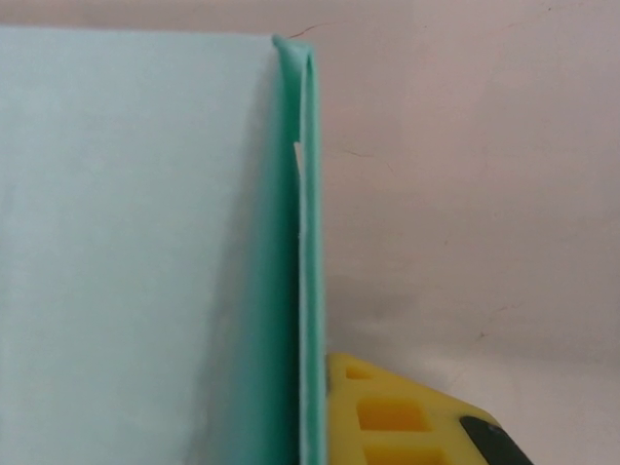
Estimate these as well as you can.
Q1. The surface at column 556, row 286 is how far from the camera? Round it.
A1. approx. 15 cm

Q2. If you measured from the camera, would the surface at column 321, row 13 or the surface at column 492, row 193 be closer?
A2. the surface at column 492, row 193

Q3. how far is it the surface at column 563, row 252 to the surface at column 483, row 147
Round it.
A3. approx. 5 cm

Q4. Range to the surface at column 411, row 249? Round it.
A4. approx. 16 cm

Q5. If I drew a straight line from the surface at column 558, row 27 to the surface at column 411, row 249, how long would it be? Round it.
A5. approx. 11 cm

Q6. Can you tell how far the surface at column 483, row 147 is from the camera? Round it.
A6. approx. 16 cm

